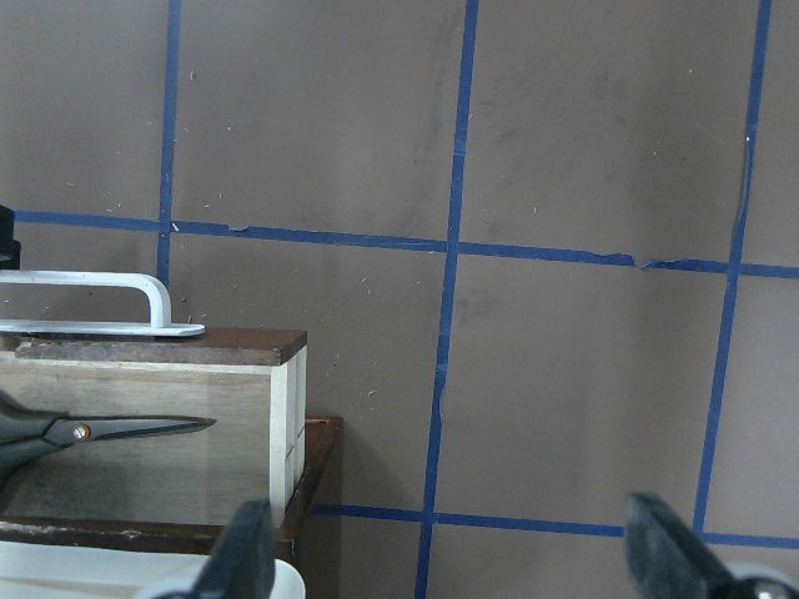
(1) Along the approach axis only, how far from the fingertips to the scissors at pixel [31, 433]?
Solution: 198 millimeters
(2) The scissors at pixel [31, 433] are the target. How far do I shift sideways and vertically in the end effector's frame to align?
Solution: 247 millimeters left; 47 millimeters down
